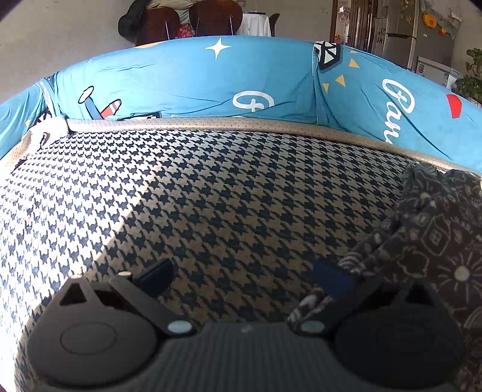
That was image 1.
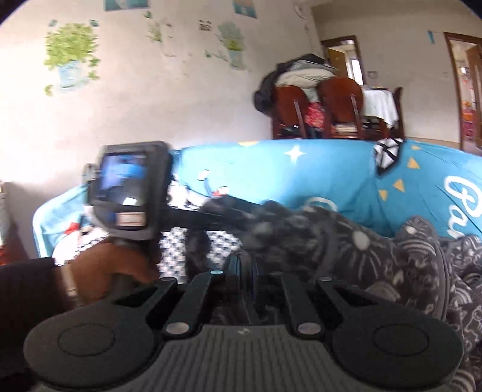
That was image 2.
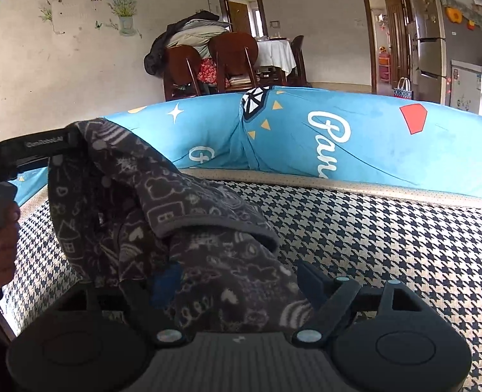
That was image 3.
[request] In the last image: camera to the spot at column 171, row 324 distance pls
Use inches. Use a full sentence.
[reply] The range from the camera to the spot at column 171, row 324 is 2.3 in.
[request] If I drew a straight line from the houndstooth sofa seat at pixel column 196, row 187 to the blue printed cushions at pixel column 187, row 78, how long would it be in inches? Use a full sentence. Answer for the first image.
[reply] The distance from the houndstooth sofa seat at pixel column 196, row 187 to the blue printed cushions at pixel column 187, row 78 is 10.0 in.
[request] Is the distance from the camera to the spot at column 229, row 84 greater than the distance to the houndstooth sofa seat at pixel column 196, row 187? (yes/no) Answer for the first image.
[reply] Yes
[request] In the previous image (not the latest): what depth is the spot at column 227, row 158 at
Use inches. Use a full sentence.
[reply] The spot at column 227, row 158 appears at a camera distance of 25.7 in.
